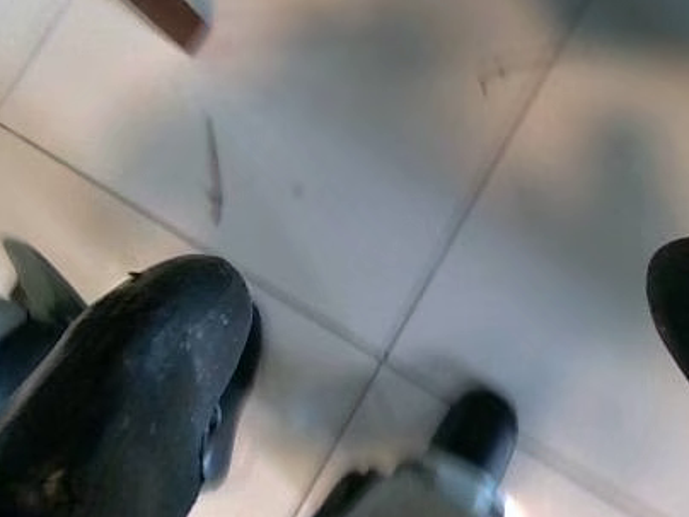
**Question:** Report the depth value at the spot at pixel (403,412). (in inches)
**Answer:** approximately 25 inches

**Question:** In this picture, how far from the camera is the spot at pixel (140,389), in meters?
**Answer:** approximately 0.07 meters

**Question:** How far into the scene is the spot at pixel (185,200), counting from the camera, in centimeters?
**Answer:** approximately 71 centimeters

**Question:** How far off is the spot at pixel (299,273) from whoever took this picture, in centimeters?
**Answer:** approximately 67 centimeters

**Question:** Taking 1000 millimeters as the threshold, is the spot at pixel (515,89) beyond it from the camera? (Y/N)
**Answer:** N

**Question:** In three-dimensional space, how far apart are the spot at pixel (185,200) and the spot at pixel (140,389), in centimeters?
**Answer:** approximately 66 centimeters

